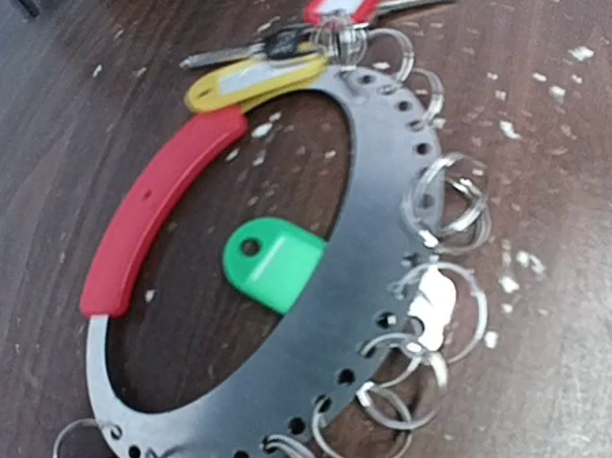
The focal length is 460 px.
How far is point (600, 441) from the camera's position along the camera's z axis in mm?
88

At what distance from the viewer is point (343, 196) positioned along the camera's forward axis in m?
0.13

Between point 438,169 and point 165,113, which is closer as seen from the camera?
point 438,169

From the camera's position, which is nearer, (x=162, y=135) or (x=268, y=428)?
(x=268, y=428)

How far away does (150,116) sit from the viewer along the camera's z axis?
15.6 centimetres

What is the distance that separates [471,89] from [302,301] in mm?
83

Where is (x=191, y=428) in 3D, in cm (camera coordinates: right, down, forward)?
(-3.0, 5.1, 10.7)

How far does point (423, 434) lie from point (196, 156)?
0.338 ft

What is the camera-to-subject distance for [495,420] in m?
0.10

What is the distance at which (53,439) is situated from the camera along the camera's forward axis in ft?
0.39

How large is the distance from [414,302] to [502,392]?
0.03m

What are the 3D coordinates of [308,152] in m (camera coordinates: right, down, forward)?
(0.001, -0.023, 0.135)

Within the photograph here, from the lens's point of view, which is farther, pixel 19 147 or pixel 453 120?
pixel 19 147

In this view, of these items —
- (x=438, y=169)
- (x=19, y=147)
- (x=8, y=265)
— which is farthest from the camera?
(x=19, y=147)

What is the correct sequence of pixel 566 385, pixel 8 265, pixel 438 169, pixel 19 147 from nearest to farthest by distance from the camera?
1. pixel 566 385
2. pixel 438 169
3. pixel 8 265
4. pixel 19 147

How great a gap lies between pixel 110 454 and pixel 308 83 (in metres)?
0.13

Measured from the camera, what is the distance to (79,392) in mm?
122

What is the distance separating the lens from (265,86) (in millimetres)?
144

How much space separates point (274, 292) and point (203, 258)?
2.6 centimetres

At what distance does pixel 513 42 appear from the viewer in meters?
0.14

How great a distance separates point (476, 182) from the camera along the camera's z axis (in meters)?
0.12

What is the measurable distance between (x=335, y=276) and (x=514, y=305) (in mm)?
47

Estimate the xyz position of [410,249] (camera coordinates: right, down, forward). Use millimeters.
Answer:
(27, 5, 115)
